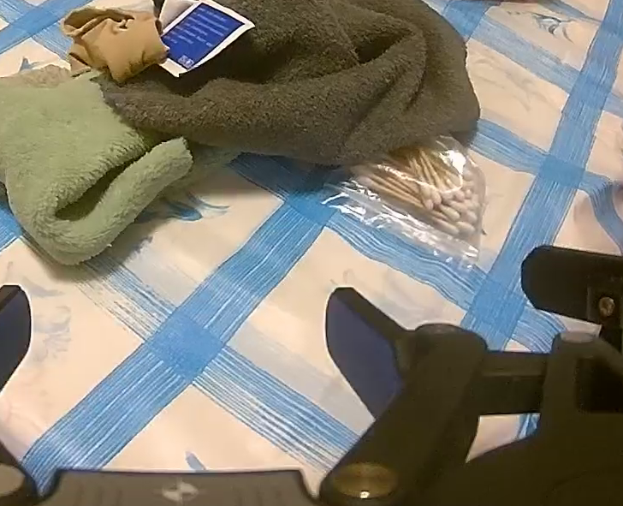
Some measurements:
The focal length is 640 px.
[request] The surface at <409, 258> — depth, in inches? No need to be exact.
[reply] 13 inches
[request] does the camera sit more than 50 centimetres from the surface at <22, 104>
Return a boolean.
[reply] false
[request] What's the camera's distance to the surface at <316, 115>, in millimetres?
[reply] 312 millimetres
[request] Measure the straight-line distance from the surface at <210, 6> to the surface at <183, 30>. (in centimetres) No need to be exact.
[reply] 2 centimetres
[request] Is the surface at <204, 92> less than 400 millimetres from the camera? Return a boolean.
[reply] true
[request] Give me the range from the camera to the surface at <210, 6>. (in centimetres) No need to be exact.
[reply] 33 centimetres
